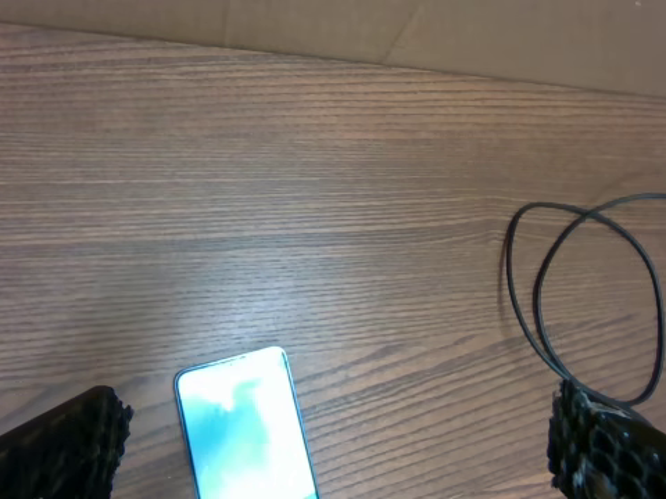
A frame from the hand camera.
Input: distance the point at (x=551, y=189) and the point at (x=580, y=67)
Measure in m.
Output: My estimate is 0.138 m.
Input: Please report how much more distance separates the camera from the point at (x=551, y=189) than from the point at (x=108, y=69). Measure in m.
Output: I'd say 0.110 m.
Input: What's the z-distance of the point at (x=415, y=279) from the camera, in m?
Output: Its depth is about 0.376 m.
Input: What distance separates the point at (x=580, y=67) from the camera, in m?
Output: Roughly 0.466 m from the viewpoint.
